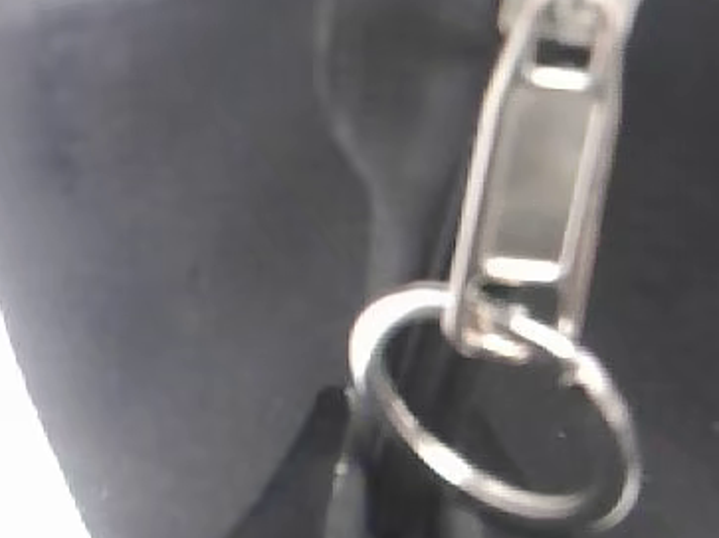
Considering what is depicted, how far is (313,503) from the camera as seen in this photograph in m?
0.090

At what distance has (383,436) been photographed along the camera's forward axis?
10.3 centimetres

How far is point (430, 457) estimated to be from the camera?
0.098m

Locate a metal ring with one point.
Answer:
(498, 408)

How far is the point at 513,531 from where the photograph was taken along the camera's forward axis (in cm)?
8.7

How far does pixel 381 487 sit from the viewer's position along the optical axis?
98 millimetres
